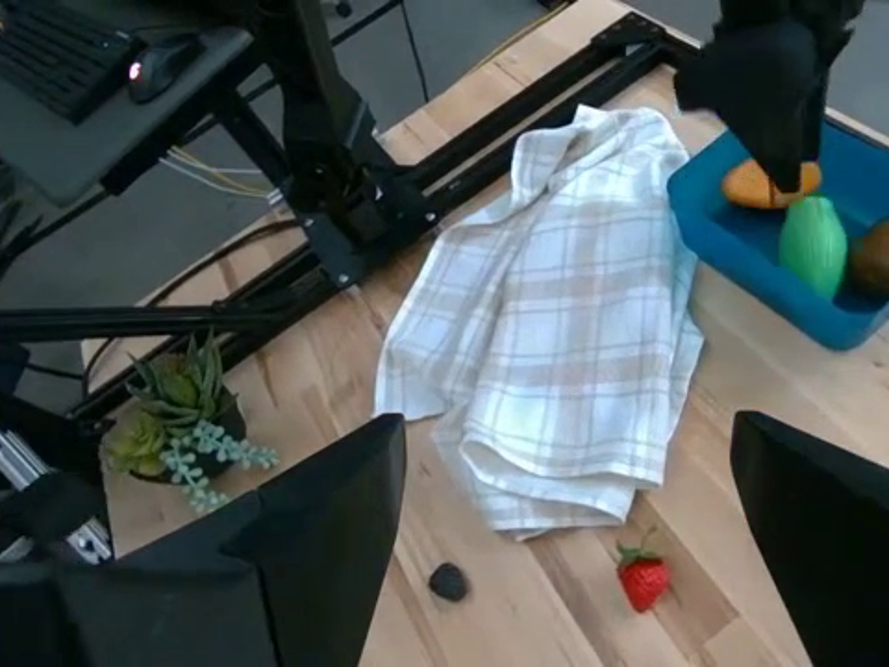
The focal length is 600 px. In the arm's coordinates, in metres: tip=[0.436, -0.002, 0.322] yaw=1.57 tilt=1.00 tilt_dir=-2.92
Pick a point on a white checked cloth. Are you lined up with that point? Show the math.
White checked cloth: pixel (541, 345)
Spot straight below the gripper: (710, 650)
Gap right in the picture ≈ -0.095 m
Gap up in the picture ≈ 0.223 m
Picture right, in the arm's axes = (cos(yaw), sin(yaw)) = (cos(1.57), sin(1.57)) = (0.001, 1.000)
Picture up, in the arm's axes = (-sin(yaw), cos(yaw)) = (-1.000, 0.001)
Move = gap right * picture right + gap up * picture up = -0.095 * (0.001, 1.000) + 0.223 * (-1.000, 0.001) = (-0.223, -0.095) m
Target = tip + move = (0.436, -0.002) + (-0.223, -0.095) = (0.213, -0.097) m
Distance to move = sqrt((-0.223)^2 + (-0.095)^2) = 0.242 m
Lined up (within 0.02 m)? 0.242 >= 0.02, so no
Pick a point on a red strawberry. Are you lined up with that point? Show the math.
Red strawberry: pixel (641, 566)
Spot straight below the gripper: (710, 650)
Gap right in the picture ≈ -0.032 m
Gap up in the picture ≈ 0.045 m
Picture right, in the arm's axes = (cos(yaw), sin(yaw)) = (cos(1.57), sin(1.57)) = (0.001, 1.000)
Picture up, in the arm's axes = (-sin(yaw), cos(yaw)) = (-1.000, 0.001)
Move = gap right * picture right + gap up * picture up = -0.032 * (0.001, 1.000) + 0.045 * (-1.000, 0.001) = (-0.045, -0.032) m
Target = tip + move = (0.436, -0.002) + (-0.045, -0.032) = (0.391, -0.034) m
Distance to move = sqrt((-0.045)^2 + (-0.032)^2) = 0.055 m
Lined up (within 0.02 m)? 0.055 >= 0.02, so no
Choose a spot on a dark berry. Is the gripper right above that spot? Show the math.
Dark berry: pixel (447, 580)
Spot straight below the gripper: (710, 650)
Gap right in the picture ≈ -0.169 m
Gap up in the picture ≈ 0.046 m
Picture right, in the arm's axes = (cos(yaw), sin(yaw)) = (cos(1.57), sin(1.57)) = (0.001, 1.000)
Picture up, in the arm's axes = (-sin(yaw), cos(yaw)) = (-1.000, 0.001)
Move = gap right * picture right + gap up * picture up = -0.169 * (0.001, 1.000) + 0.046 * (-1.000, 0.001) = (-0.046, -0.169) m
Target = tip + move = (0.436, -0.002) + (-0.046, -0.169) = (0.390, -0.171) m
Distance to move = sqrt((-0.046)^2 + (-0.169)^2) = 0.175 m
Lined up (within 0.02 m)? 0.175 >= 0.02, so no
